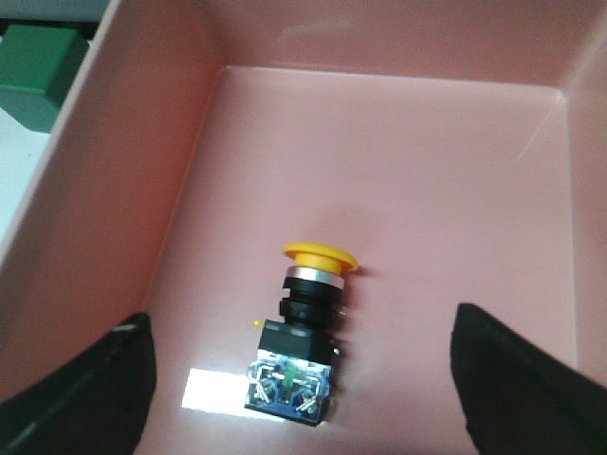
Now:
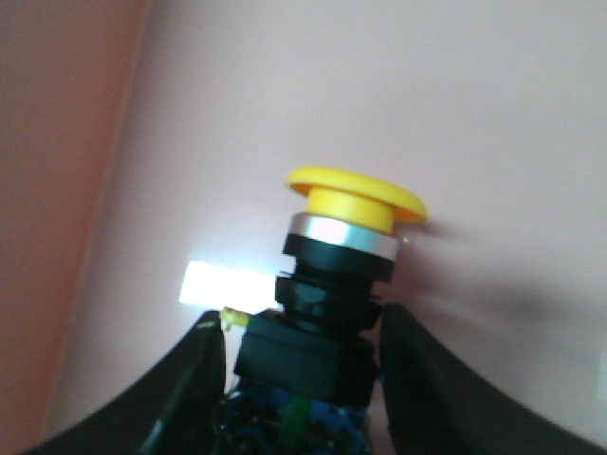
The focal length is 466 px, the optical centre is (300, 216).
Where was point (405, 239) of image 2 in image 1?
[347, 279]
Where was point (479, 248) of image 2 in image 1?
[390, 282]
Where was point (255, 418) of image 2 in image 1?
on the gripper
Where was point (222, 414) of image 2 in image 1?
on the gripper
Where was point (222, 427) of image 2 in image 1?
on the gripper
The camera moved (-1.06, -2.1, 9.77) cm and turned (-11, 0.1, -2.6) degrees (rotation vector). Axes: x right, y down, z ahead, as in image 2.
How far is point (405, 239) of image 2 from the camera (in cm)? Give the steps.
Match in image 1: (347, 279)
Lens distortion: small
Without the rotation = (347, 279) rotated by (11, -0.1, 2.6) degrees = (345, 191)
Disparity in x = 345 - 405 = -60 px
Pixels from centre = 345 - 300 = 45 px
Depth = (focal length × move right - pixels from centre × move ahead) / disparity = (466 × (-1.06) - 45 × 9.77) / (-60) = (-493.96 - 439.65) / (-60) = -933.61 / (-60) = 15.6 cm
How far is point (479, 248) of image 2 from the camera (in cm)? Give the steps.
Match in image 1: (390, 282)
Lens distortion: small
Without the rotation = (390, 282) rotated by (11, -0.1, 2.6) degrees = (387, 196)
Disparity in x = 387 - 479 = -92 px
Pixels from centre = 387 - 300 = 87 px
Depth = (focal length × move right - pixels from centre × move ahead) / disparity = (466 × (-1.06) - 87 × 9.77) / (-92) = (-493.96 - 849.99) / (-92) = -1343.95 / (-92) = 14.6 cm
